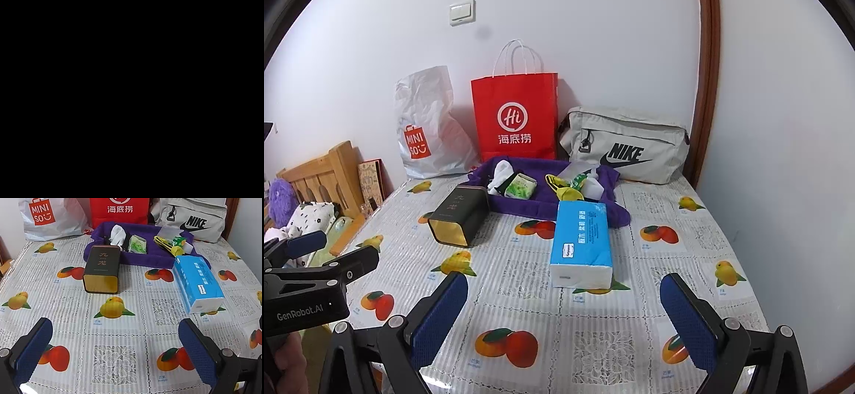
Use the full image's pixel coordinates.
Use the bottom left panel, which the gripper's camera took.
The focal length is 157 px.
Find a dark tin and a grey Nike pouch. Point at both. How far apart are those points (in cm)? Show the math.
Dark tin: pixel (103, 270), depth ≈ 34.7 cm
Grey Nike pouch: pixel (191, 218), depth ≈ 53.9 cm
Gap in the image plane ≈ 39.1 cm
Depth gap = 53.9 - 34.7 = 19.2 cm
Total distance = √(gap in the image plane² + depth gap²) = √(39.1² + 19.2²) = 43.6 cm
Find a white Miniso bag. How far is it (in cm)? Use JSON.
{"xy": [47, 200], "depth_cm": 42.9}
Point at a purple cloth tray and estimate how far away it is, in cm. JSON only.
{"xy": [143, 258], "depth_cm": 43.9}
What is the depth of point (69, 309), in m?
0.343
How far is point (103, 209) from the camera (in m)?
0.562
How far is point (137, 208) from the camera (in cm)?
56.2
